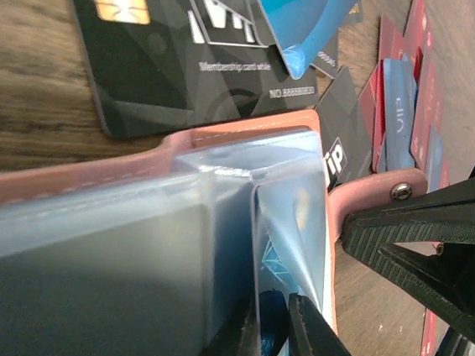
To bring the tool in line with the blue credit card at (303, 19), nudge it right.
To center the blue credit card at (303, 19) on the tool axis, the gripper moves 0.4 inches to the right and 3.1 inches up.
